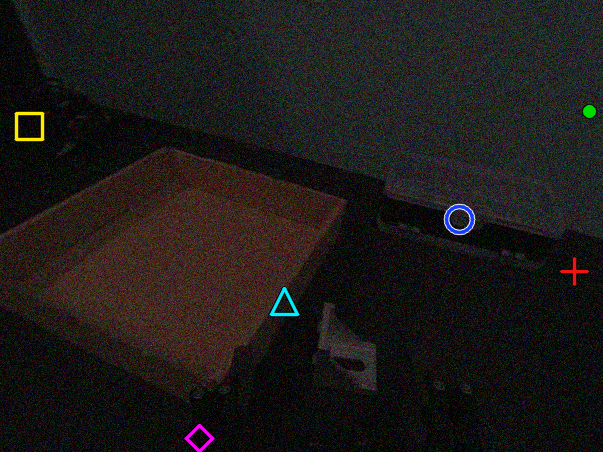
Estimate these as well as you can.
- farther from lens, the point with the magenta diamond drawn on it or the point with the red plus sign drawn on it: point with the red plus sign drawn on it
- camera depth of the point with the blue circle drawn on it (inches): 12.9
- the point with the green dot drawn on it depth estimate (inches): 21.3
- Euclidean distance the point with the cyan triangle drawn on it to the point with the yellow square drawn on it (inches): 18.1
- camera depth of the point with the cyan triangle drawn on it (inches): 9.8
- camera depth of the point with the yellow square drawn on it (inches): 19.2
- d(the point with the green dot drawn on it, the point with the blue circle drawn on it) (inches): 15.4
